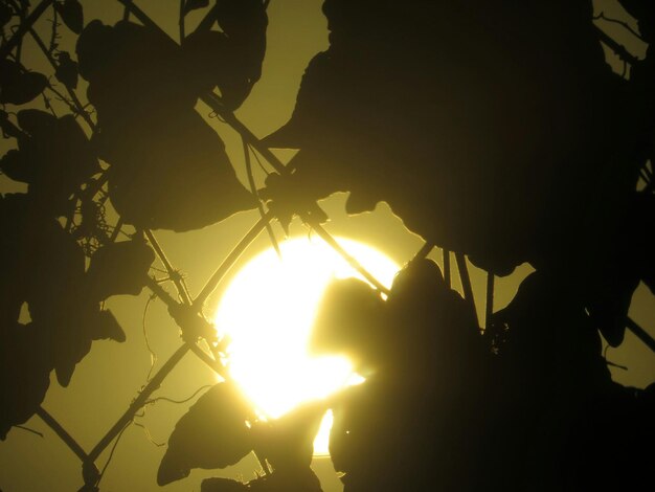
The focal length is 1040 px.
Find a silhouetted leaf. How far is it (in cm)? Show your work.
Location: (155, 133)
Opposite edges: (100, 24), (199, 227)
Size in pixels = √((199 − 100)² + (227 − 24)²) = 226 px
True size ≈ 8.0 cm
Distance = focal length × true size ÷ size in pixels = 1040 × 8.0 ÷ 226 = 36.8 cm
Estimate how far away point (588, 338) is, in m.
0.329
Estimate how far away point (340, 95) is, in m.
0.341
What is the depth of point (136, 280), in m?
0.398
